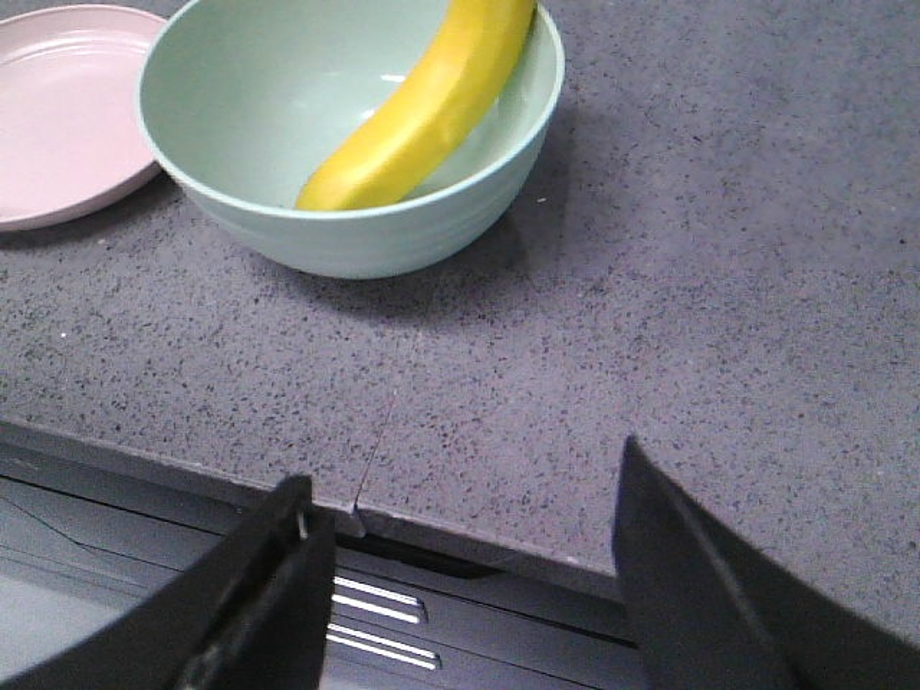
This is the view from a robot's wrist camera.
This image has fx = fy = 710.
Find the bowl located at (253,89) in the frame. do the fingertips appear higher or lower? Lower.
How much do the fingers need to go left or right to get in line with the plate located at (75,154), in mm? Left 235 mm.
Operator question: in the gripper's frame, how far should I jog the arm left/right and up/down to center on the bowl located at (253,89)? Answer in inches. Left 4.6 in and up 2.2 in.
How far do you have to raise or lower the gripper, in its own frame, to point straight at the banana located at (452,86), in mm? Up 60 mm.
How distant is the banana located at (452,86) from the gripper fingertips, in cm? Roughly 26.7 cm.
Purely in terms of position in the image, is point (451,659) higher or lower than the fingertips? Lower.
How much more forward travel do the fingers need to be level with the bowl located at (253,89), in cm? Roughly 31.2 cm.
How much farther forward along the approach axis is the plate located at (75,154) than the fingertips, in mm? Roughly 341 mm.
